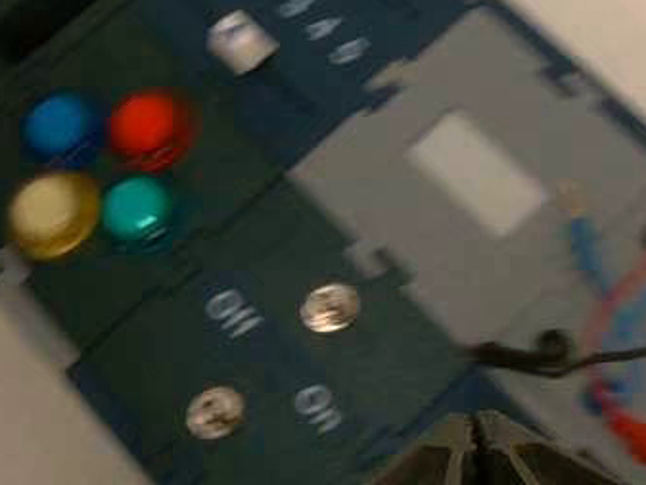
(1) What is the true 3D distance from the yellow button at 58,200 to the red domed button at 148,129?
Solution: 1.6 inches
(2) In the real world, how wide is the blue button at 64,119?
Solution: 1.1 inches
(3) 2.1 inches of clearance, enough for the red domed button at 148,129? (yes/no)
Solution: yes
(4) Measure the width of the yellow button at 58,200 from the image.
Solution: 1.2 inches
